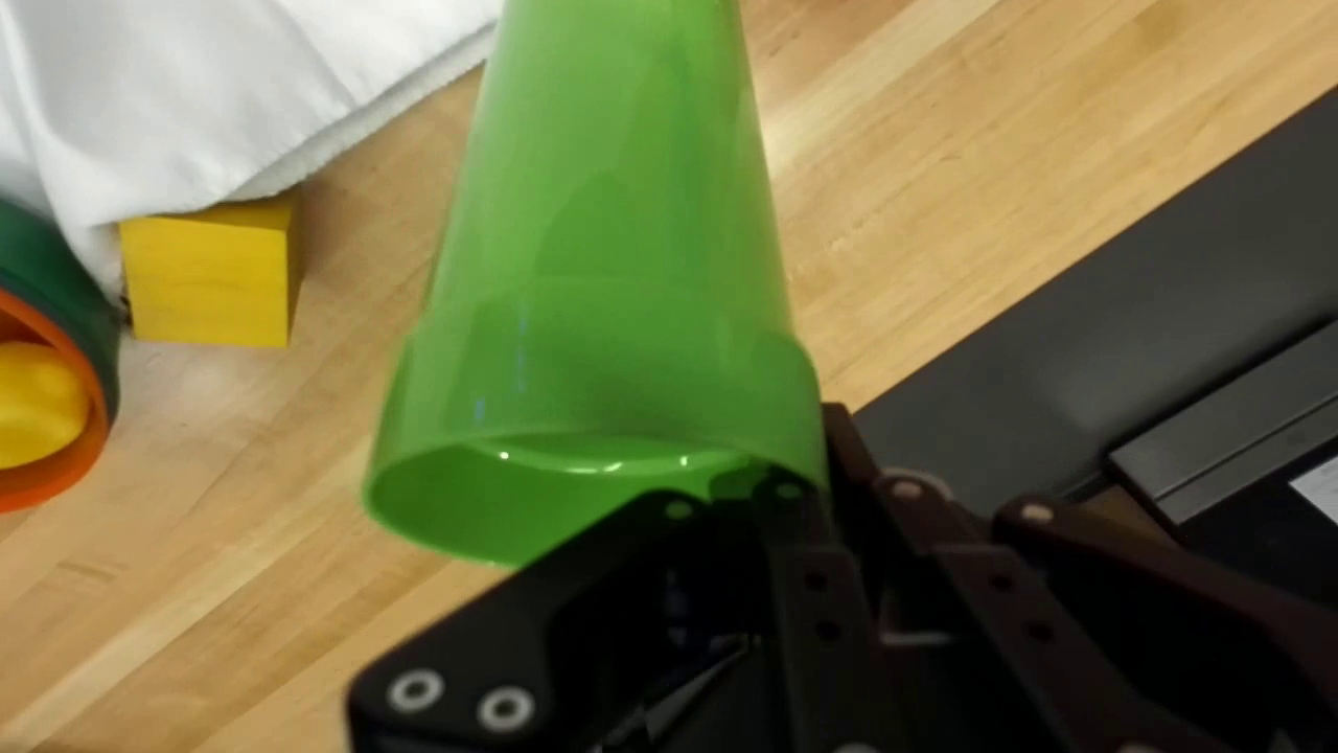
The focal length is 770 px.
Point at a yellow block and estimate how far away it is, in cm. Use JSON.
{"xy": [209, 276], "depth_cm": 27.4}
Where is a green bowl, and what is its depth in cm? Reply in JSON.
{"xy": [51, 255], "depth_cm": 27.1}
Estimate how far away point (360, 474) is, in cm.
41.2
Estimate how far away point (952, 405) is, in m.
1.955
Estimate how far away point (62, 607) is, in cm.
41.3
